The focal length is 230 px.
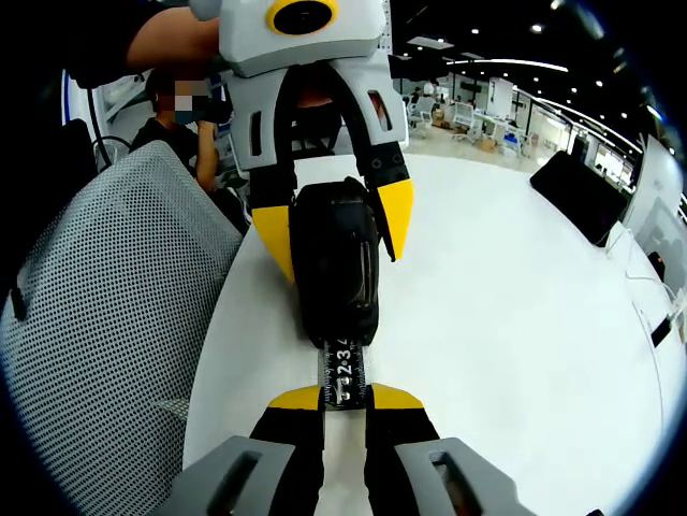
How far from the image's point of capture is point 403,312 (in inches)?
6.44

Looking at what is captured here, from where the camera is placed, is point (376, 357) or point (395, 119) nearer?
point (395, 119)

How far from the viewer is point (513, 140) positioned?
105.76 inches

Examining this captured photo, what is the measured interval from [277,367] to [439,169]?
1.338 ft

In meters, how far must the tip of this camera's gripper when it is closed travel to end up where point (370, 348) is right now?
0.026

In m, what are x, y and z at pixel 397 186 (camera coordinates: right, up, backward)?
(0.028, 0.047, -0.115)

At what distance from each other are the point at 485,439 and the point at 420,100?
3.959m

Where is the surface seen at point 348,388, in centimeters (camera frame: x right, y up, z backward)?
(0.2, -6.4, -11.4)

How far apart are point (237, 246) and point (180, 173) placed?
0.116 m

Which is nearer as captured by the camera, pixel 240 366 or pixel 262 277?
pixel 240 366

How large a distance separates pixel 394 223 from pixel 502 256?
0.521 feet

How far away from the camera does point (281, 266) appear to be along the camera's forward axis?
5.12 inches

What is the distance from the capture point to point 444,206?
10.51 inches

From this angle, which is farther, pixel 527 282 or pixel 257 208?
pixel 527 282

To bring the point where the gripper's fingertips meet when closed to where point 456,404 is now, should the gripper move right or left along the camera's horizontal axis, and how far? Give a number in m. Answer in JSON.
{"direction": "right", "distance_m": 0.065}

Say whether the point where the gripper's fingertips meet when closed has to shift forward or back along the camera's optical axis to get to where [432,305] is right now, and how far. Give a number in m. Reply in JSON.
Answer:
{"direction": "forward", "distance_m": 0.040}

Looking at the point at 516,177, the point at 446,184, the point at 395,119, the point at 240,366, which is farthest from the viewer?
the point at 516,177

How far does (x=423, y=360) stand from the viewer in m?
0.136

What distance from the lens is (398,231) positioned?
0.414 ft

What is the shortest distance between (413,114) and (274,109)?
3856mm

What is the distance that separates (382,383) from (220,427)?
0.362ft

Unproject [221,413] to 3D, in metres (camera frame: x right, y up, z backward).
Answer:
(-0.081, -0.092, -0.112)

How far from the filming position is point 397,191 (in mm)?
117

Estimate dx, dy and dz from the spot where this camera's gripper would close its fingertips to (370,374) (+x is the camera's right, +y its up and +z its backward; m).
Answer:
(0.012, -0.002, -0.007)

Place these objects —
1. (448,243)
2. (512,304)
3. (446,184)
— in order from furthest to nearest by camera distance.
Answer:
(446,184)
(448,243)
(512,304)

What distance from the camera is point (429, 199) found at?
0.282 metres

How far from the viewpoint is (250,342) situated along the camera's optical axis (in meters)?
0.151
